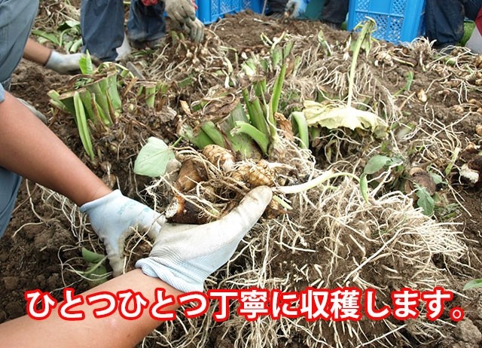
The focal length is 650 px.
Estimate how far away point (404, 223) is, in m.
0.96
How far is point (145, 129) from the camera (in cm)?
105.4
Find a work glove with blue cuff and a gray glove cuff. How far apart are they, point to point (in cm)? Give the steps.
Work glove with blue cuff: pixel (202, 245), depth ~ 84.7 cm
Gray glove cuff: pixel (172, 273), depth ~ 83.9 cm
Difference across the image ~ 5.2 cm
Depth difference = 84.7 - 83.9 = 0.8 cm
Total distance = sqrt(difference across the image**2 + depth difference**2) = sqrt(5.2**2 + 0.8**2) = 5.3 cm
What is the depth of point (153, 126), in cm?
106.0
